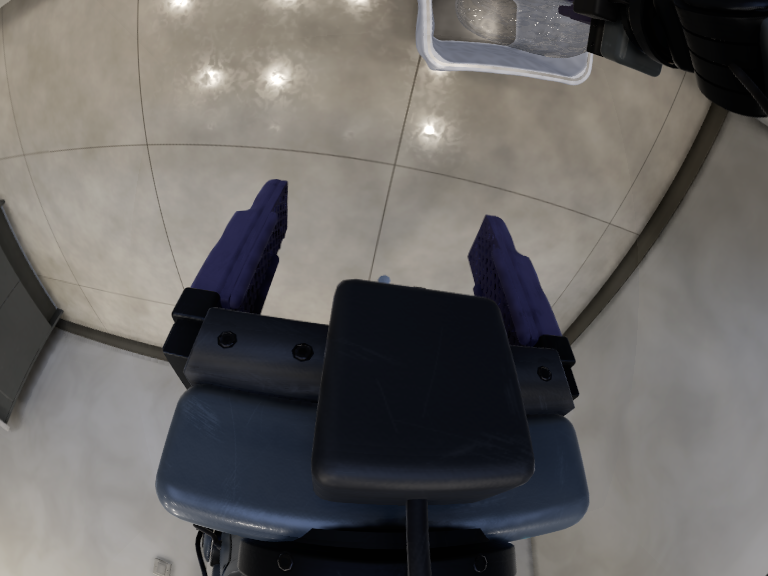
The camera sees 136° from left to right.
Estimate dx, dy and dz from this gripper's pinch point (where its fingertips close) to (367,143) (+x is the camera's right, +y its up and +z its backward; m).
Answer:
(-0.045, 0.359, -0.667)

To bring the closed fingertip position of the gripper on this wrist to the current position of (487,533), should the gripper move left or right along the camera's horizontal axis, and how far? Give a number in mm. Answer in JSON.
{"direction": "right", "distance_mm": 19}

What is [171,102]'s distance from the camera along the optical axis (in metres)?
0.688

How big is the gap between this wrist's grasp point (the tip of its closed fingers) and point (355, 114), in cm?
74.1

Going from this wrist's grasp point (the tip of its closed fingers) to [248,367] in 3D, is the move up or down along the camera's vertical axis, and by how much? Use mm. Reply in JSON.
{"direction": "down", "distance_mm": 50}

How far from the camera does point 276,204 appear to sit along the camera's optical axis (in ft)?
0.415

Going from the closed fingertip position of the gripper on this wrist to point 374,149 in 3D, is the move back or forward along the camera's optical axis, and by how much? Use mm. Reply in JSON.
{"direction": "forward", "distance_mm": 679}

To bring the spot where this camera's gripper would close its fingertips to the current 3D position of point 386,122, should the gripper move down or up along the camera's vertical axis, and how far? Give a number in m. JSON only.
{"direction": "up", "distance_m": 0.402}

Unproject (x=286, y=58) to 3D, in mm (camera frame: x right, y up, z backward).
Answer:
(-243, 573, -643)

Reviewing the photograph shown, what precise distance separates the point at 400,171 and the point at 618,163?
0.715 metres

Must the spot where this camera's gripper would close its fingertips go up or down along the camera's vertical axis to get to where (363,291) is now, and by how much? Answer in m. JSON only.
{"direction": "down", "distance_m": 0.034}

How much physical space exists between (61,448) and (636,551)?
2.689 m

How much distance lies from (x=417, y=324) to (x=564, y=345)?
7.2 cm

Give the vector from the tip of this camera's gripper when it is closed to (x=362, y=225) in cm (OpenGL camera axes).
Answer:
(-6.9, 16.5, -86.3)

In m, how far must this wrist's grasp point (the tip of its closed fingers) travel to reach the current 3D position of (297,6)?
0.773

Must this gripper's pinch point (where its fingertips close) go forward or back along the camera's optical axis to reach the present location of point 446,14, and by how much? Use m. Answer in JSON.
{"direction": "forward", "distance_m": 0.406}

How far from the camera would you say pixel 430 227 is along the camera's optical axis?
1.018 metres

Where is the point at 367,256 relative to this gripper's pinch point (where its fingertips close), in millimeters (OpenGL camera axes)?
(-57, 75, -954)

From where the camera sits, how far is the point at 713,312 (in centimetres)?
62.9

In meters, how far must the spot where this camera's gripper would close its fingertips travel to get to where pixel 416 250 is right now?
0.943
